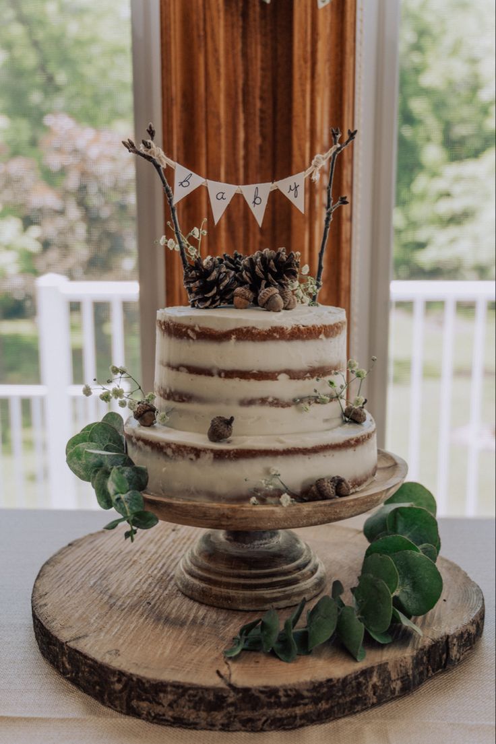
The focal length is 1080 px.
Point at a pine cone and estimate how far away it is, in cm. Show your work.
Position in the image: (269, 269)
Edge pixels: (236, 277), (298, 262)
Size in the image = sqrt((298 - 236)^2 + (277 - 262)^2) = 64 px
Actual size ≈ 6.1 cm
Distance from the camera = focal length * actual size / size in the image = 1080 * 6.1 / 64 = 102.9 cm
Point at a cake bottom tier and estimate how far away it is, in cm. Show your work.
Position in the image: (250, 461)
Edge pixels: (136, 463), (375, 457)
Size in the image = sqrt((375 - 136)^2 + (463 - 457)^2) = 239 px
Actual size ≈ 21.6 cm
Distance from the camera = focal length * actual size / size in the image = 1080 * 21.6 / 239 = 97.6 cm
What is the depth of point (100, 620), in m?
1.009
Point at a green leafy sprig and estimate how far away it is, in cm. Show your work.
Position in the image: (375, 593)
Edge pixels: (227, 657), (437, 529)
Size in the image = sqrt((437 - 227)^2 + (657 - 529)^2) = 246 px
Actual size ≈ 22.2 cm
Distance from the camera = focal length * actual size / size in the image = 1080 * 22.2 / 246 = 97.5 cm
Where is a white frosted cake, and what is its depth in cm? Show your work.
Position in the image: (257, 403)
Edge pixels: (129, 419), (368, 415)
Size in the image = sqrt((368 - 129)^2 + (419 - 415)^2) = 239 px
Actual size ≈ 21.9 cm
Distance from the camera = focal length * actual size / size in the image = 1080 * 21.9 / 239 = 99.0 cm
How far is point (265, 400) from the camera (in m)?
0.991
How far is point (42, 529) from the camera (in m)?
1.327
